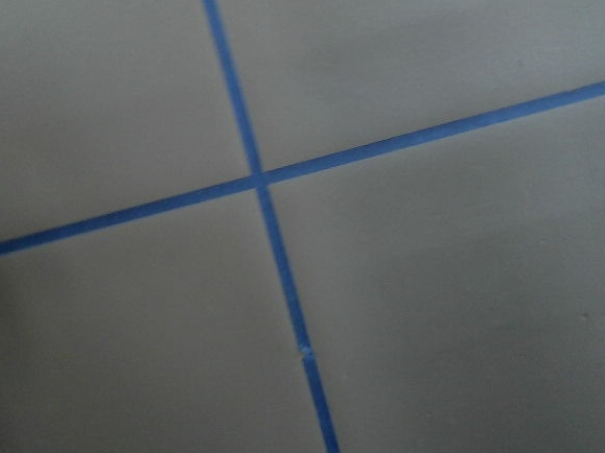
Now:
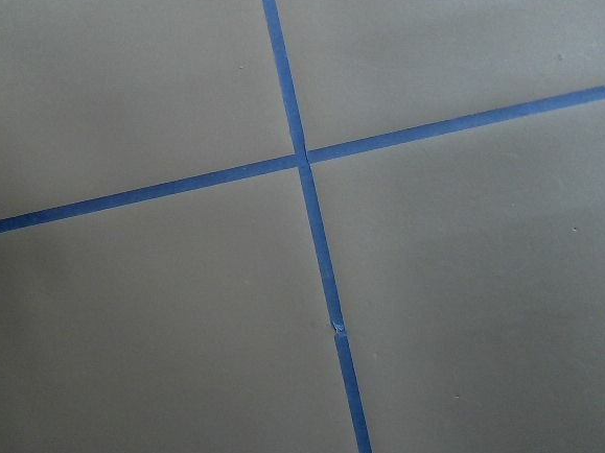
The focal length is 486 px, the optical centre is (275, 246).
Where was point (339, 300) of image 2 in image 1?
[304, 323]
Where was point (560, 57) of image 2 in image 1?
[521, 63]
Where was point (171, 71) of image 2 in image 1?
[119, 95]
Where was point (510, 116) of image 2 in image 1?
[471, 126]
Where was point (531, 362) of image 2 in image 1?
[502, 377]
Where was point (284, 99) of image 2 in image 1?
[238, 119]
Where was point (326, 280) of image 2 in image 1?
[290, 303]
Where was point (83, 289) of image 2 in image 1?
[42, 325]
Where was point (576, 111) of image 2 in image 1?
[539, 118]
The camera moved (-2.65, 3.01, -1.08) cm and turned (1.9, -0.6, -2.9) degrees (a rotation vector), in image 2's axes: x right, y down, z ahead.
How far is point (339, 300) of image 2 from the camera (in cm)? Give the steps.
Same point in image 1: (304, 323)
Lens distortion: small
With the camera's turn undone = (304, 323) rotated by (-1.9, 0.6, 2.9) degrees = (305, 341)
Shift in y = 341 − 300 = 41 px
Pixels from centre = 341 − 246 = 95 px
Depth = (focal length × move down − pixels from centre × move ahead) / shift = (486 × 3.01 − 95 × (-1.08)) / 41 = (1462.86 − (-102.6)) / 41 = 1565.46 / 41 = 38.2 cm
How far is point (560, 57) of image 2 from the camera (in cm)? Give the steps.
Same point in image 1: (521, 63)
Lens distortion: small
With the camera's turn undone = (521, 63) rotated by (-1.9, 0.6, 2.9) degrees = (533, 93)
Shift in y = 93 − 57 = 36 px
Pixels from centre = 93 − 246 = -153 px
Depth = (focal length × move down − pixels from centre × move ahead) / shift = (486 × 3.01 − (-153) × (-1.08)) / 36 = (1462.86 − 165.24) / 36 = 1297.62 / 36 = 36.0 cm
